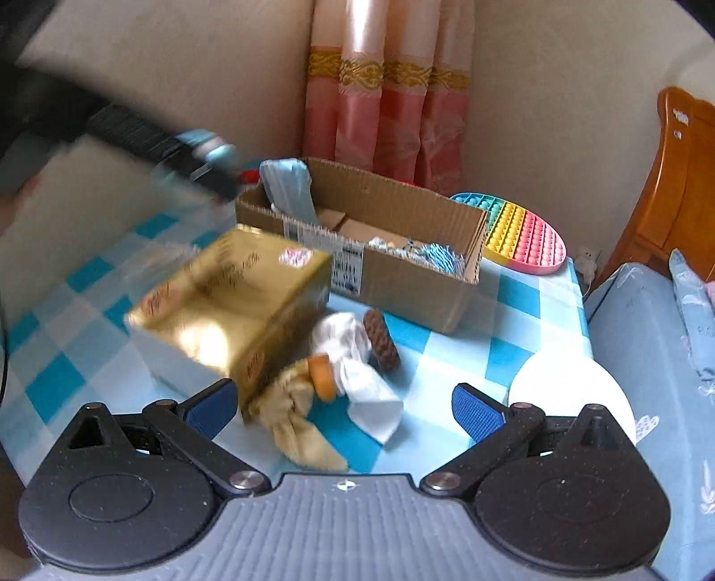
The camera sees the point at (346, 157) at a depth of 0.56 m.
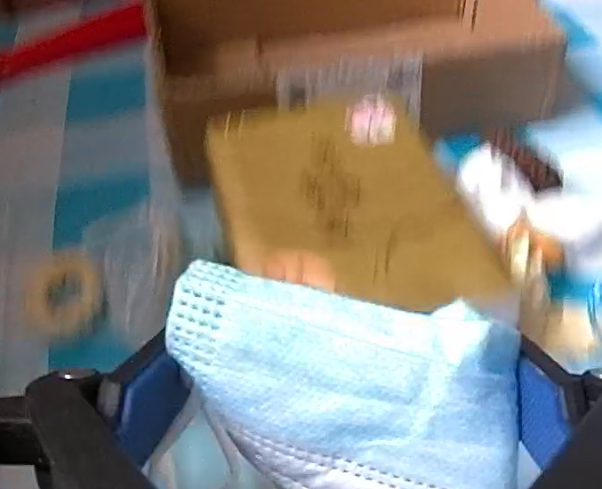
The camera sees the point at (532, 180) at a depth of 0.31 m.
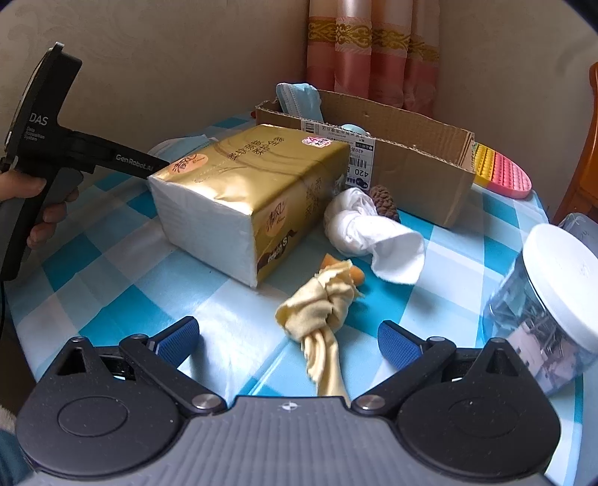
The camera sees the point at (254, 378) at a depth of 0.13 m.
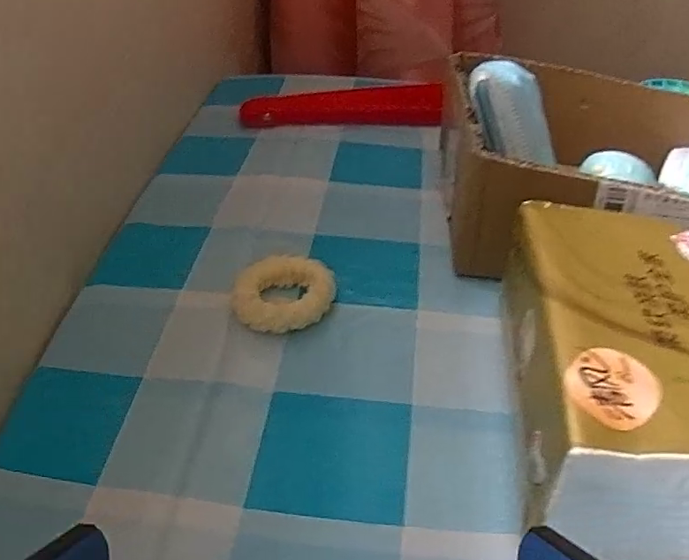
The camera sees the point at (597, 258) at a depth of 0.23 m.
